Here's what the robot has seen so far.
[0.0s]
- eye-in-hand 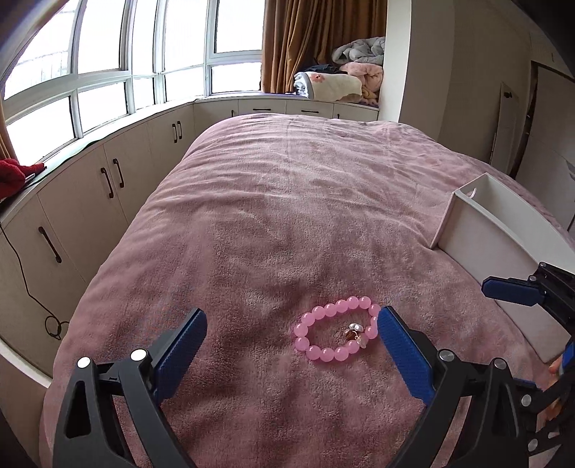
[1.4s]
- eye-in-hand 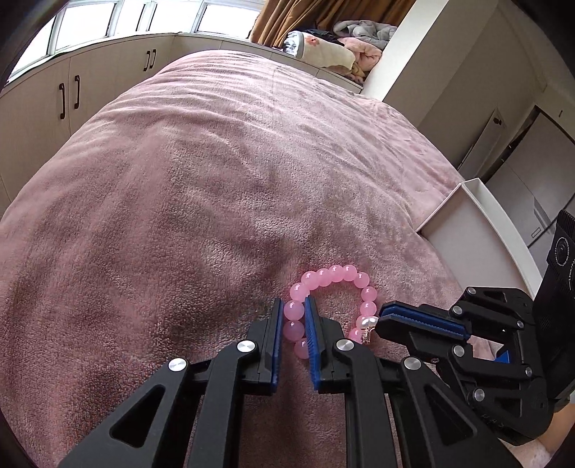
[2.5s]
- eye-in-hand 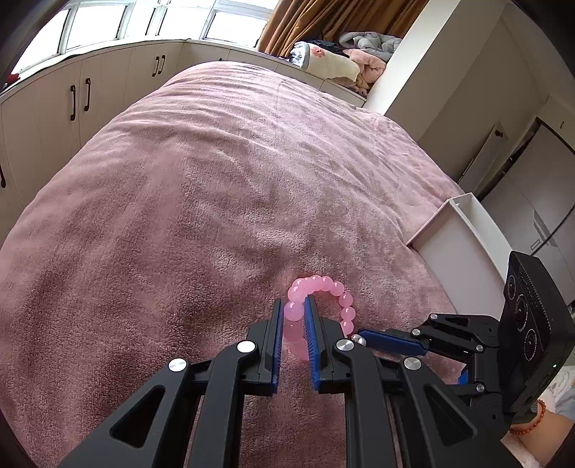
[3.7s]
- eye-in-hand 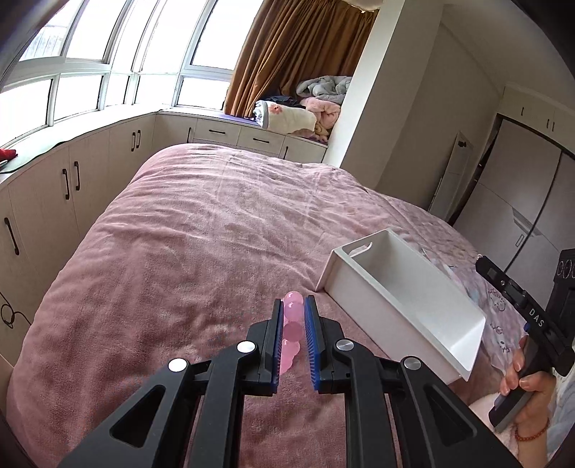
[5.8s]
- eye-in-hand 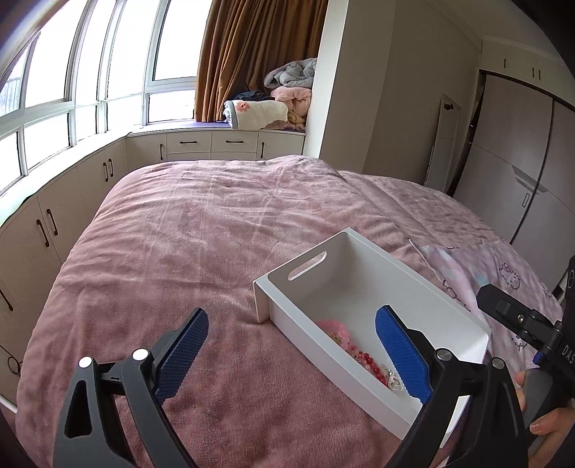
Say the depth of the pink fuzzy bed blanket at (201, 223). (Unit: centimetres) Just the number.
46.3
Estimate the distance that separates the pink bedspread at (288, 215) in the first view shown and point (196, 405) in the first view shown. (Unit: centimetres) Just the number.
22.6
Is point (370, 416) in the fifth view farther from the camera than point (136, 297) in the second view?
Yes.
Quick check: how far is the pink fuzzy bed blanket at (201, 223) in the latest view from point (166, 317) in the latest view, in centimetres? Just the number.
23.9
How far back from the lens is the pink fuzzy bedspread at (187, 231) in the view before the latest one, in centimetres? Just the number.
37.9
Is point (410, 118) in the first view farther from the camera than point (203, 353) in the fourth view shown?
Yes.
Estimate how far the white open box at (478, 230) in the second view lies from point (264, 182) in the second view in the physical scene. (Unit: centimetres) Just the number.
25.1
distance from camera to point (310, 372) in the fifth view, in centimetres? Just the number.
24.7
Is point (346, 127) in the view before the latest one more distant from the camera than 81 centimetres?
Yes.
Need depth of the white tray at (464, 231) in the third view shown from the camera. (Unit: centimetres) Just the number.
21.3
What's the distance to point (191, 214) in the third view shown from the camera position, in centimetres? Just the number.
14.9
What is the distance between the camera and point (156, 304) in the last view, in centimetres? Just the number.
28.2
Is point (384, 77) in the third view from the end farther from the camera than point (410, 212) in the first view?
Yes.
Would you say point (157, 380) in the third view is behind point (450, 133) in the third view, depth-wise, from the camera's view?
No.
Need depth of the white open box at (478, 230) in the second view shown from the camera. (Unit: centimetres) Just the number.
19.2
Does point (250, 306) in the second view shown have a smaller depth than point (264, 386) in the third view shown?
No.
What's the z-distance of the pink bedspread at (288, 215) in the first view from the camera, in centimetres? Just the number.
27.4
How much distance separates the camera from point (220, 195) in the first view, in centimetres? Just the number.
29.7
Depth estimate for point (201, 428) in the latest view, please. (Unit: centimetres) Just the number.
16.2
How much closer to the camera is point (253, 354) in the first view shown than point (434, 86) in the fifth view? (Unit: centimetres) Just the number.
119.6
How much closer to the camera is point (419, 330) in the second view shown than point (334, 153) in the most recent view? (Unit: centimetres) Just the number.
136.2
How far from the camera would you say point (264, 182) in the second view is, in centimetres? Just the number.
16.9
